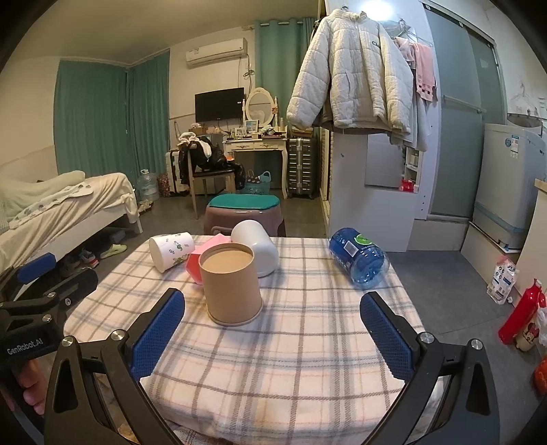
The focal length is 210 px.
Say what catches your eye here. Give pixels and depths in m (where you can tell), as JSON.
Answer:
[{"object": "red bottle", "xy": [521, 317]}, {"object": "blue plastic bottle", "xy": [359, 262], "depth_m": 0.305}, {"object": "tan cup", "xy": [231, 286], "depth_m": 0.240}]

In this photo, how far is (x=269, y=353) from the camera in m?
0.221

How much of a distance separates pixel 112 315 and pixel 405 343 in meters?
0.382

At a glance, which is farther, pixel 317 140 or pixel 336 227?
pixel 317 140

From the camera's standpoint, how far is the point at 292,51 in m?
1.992

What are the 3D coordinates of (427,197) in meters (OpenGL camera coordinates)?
(1.063, 0.225, -1.155)

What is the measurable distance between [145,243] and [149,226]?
5.356 ft

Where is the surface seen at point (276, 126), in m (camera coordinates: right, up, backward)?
(0.041, 1.272, -2.384)

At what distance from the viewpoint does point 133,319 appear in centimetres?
25.3

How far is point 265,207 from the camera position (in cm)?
82.4

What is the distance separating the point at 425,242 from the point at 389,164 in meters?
0.632

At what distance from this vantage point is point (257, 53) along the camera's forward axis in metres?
2.061

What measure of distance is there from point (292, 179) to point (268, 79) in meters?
1.415

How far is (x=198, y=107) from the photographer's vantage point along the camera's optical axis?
2.474 m

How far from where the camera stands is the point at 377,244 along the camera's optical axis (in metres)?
1.324

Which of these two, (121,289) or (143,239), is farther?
(143,239)

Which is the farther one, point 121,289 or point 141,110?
point 141,110

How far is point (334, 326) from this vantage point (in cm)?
25.4
